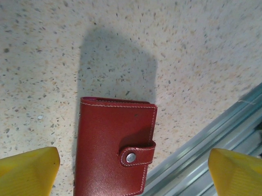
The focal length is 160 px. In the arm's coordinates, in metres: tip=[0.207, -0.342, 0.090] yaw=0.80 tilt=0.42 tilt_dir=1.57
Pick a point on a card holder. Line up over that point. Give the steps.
Card holder: at (112, 143)
Going straight down, the gripper lands at: (115, 124)
Gap right in the image: about -0.002 m
Gap up in the image: about -0.018 m
Image right, in the arm's axes = (cos(yaw), sin(yaw)) = (cos(0.80), sin(0.80)) = (0.697, 0.717)
Image up, in the arm's axes = (-sin(yaw), cos(yaw)) = (-0.717, 0.697)
Move = gap right * image right + gap up * image up = -0.002 * (0.697, 0.717) + (-0.018) * (-0.717, 0.697) = (0.012, -0.014) m
New position = tip + move = (0.207, -0.342) + (0.012, -0.014) = (0.219, -0.356) m
Length of the move = sqrt(0.012^2 + (-0.014)^2) = 0.018 m
Lined up before the move (within 0.02 m)? 0.018 < 0.02, so yes
